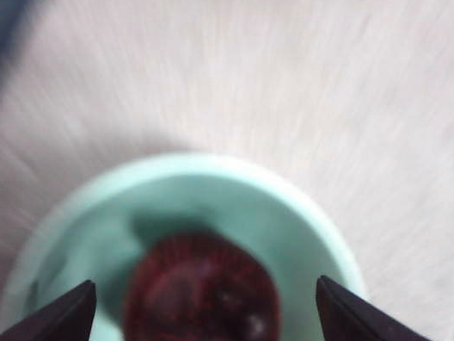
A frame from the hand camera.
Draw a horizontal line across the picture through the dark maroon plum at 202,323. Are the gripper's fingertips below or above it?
above

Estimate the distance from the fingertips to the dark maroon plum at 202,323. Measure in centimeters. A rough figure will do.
2 cm

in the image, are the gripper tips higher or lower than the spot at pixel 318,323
higher

